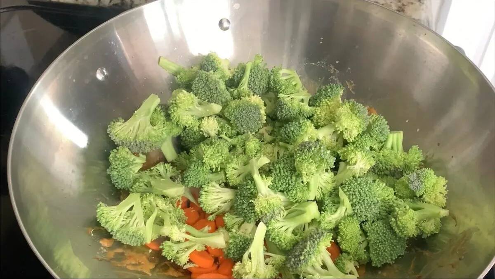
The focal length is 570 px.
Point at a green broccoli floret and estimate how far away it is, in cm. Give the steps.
Pixel: (314, 257)
Opposite edges: (294, 246), (356, 277)
Apparent span = sqrt((356 - 294)^2 + (277 - 246)^2) = 69 px
True span: about 5.3 cm
Depth = focal length * true span / apparent span = 570 * 5.3 / 69 = 43.8 cm
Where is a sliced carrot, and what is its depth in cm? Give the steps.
Pixel: (212, 276)
Opposite edges: (196, 277), (229, 277)
Apparent span = 229 - 196 = 33 px
True span: about 2.7 cm
Depth = focal length * true span / apparent span = 570 * 2.7 / 33 = 46.6 cm
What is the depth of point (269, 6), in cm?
56.0
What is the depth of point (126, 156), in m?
0.513
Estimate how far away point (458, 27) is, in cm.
60.4
